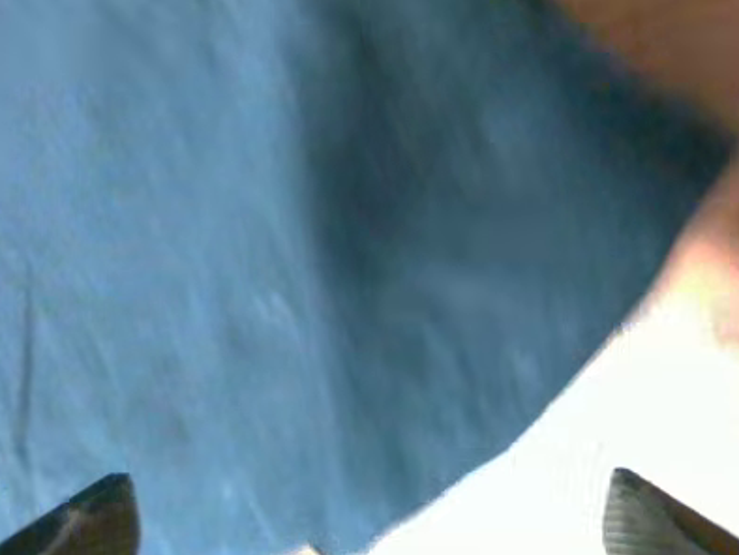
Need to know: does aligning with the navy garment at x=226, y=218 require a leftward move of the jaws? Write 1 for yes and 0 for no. 1
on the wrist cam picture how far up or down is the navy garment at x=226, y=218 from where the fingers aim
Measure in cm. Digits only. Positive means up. 1.6
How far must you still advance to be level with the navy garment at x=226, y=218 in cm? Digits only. 10.8
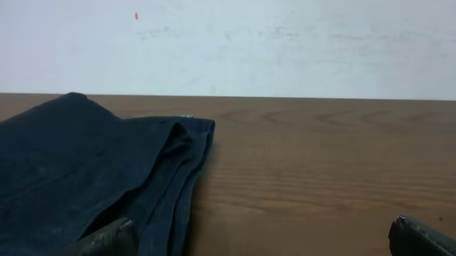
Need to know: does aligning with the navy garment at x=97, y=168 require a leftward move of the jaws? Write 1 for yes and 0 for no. 1
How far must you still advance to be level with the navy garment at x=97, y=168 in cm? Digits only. 15.5
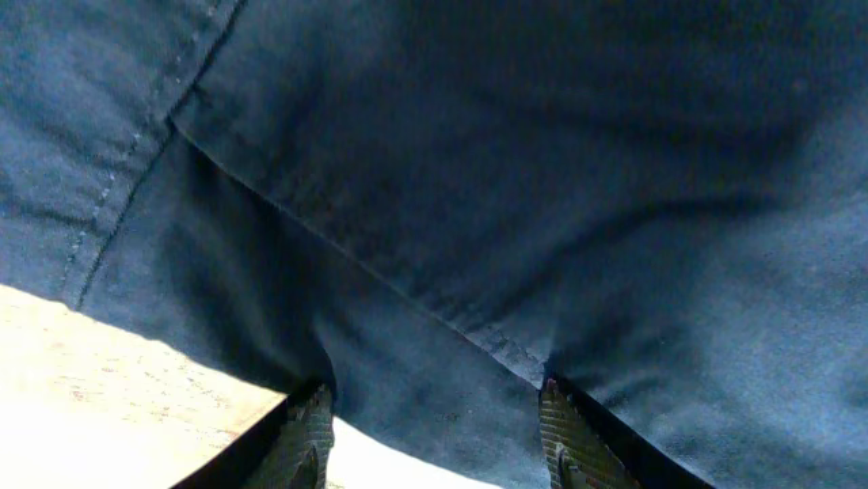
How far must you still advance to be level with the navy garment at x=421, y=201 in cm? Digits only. 0.6
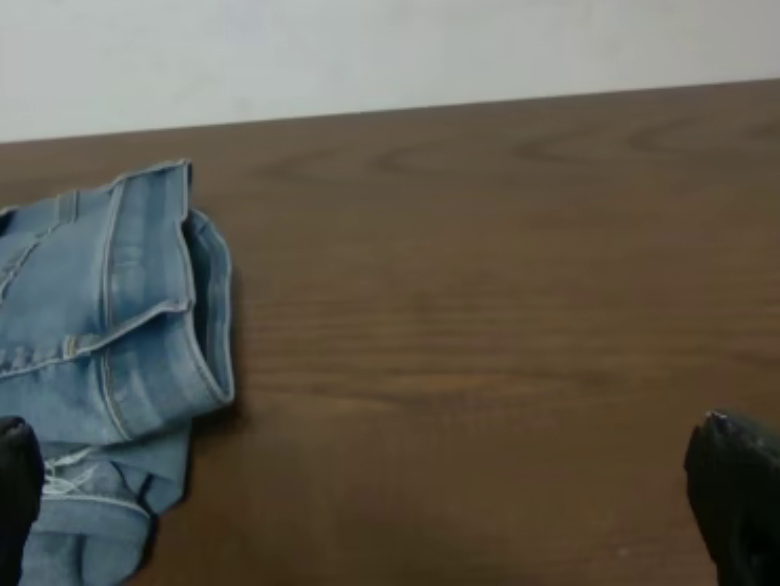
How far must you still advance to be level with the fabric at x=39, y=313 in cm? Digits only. 16.2
